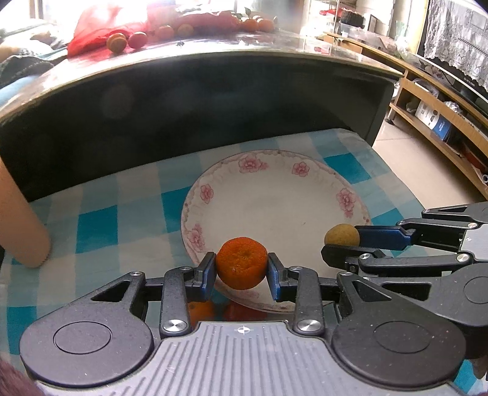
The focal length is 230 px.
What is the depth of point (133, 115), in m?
0.215
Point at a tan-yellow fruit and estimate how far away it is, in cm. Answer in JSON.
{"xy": [341, 234], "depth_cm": 15.9}
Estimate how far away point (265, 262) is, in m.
0.131
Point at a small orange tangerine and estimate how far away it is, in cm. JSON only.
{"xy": [241, 262], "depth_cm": 13.0}
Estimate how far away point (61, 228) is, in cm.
21.0
